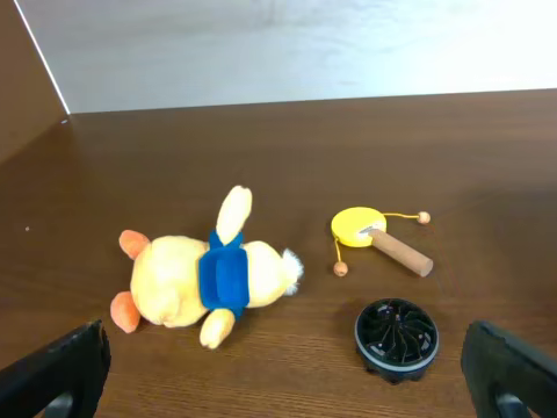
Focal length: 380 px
Prompt: Suppose the picture were reflected as in a mirror. Where would the gripper sit relative to the yellow plush duck, left or right?
Response: left

Prompt: Measuring each object's horizontal distance from the right edge of the image, which is farther, the yellow disc or the yellow plush duck?
Response: the yellow plush duck

